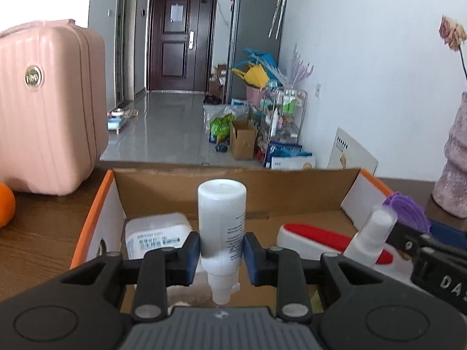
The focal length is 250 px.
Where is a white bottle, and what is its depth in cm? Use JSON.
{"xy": [365, 247], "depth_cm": 13.1}
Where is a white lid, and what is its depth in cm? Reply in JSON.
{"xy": [223, 285], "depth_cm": 14.6}
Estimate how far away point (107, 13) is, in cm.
228.8
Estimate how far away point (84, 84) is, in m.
0.278
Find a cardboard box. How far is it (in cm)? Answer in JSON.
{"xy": [244, 133], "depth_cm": 212.0}
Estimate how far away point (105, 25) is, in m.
2.325
